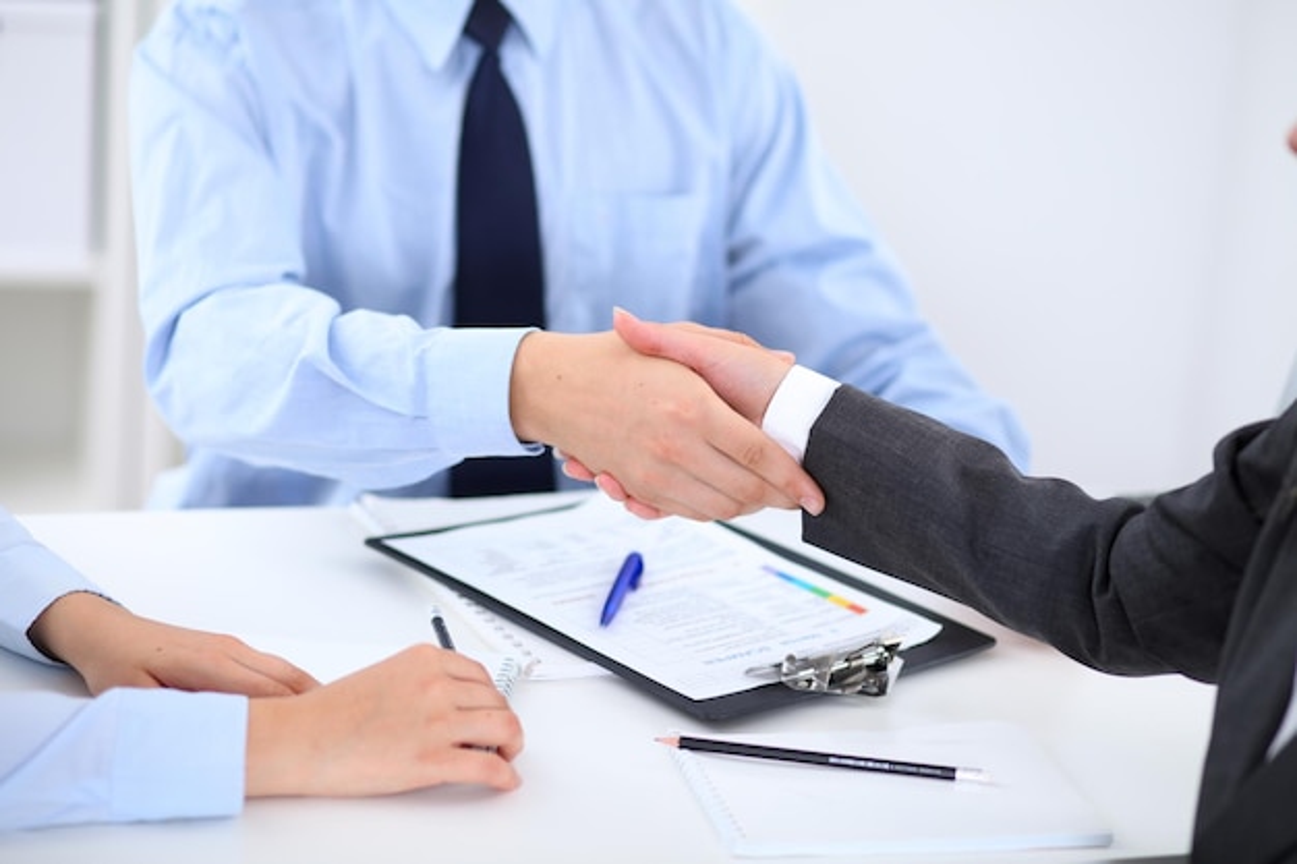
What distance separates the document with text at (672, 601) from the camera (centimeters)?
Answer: Roughly 141.9 cm from the viewpoint.
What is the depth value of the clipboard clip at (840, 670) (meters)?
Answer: It's about 1.293 m away.
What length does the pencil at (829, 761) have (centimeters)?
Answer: Best guess, 17.1 cm.
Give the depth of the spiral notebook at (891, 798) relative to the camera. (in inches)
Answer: 45.6 in, roughly.
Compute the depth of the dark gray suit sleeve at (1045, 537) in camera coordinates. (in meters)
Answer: It's about 1.208 m away.
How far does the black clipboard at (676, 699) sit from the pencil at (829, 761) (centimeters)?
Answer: I'd say 10.8 cm.
